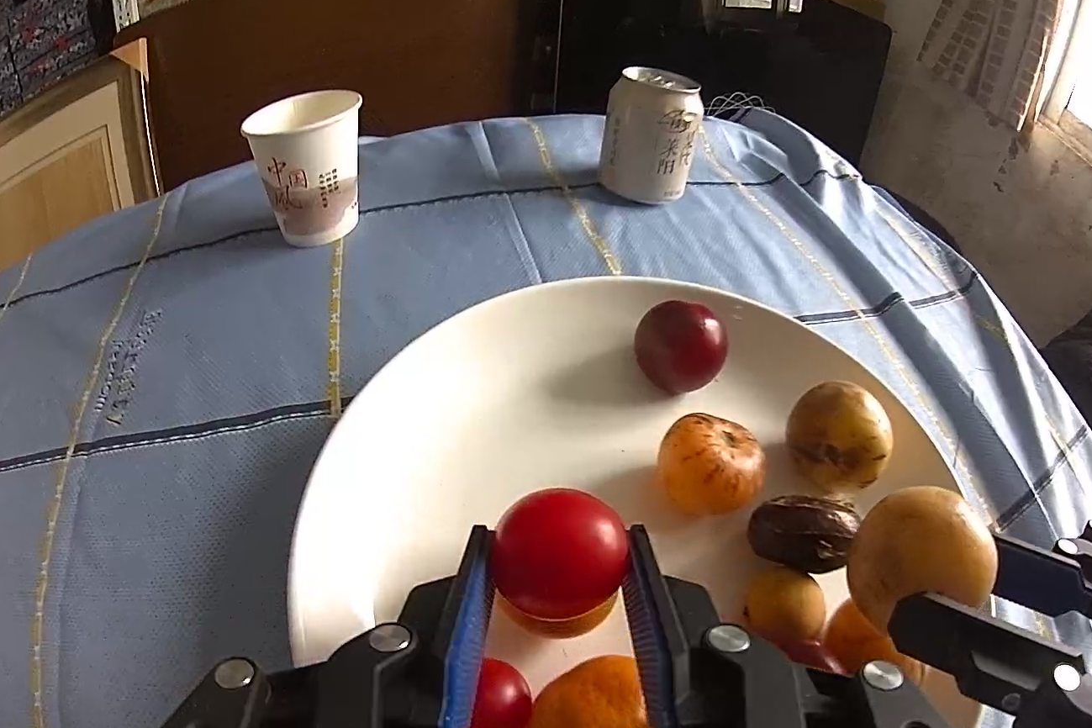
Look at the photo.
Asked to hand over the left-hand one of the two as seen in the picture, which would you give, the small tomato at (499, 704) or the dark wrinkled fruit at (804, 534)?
the small tomato
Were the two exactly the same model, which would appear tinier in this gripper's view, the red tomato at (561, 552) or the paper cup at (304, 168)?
the paper cup
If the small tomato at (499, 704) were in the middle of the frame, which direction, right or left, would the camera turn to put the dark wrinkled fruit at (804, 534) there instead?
right
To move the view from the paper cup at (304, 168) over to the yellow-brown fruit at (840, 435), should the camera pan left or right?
right
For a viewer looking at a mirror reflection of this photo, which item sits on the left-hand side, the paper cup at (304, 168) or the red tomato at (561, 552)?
the red tomato
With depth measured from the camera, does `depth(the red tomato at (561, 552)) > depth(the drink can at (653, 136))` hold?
no
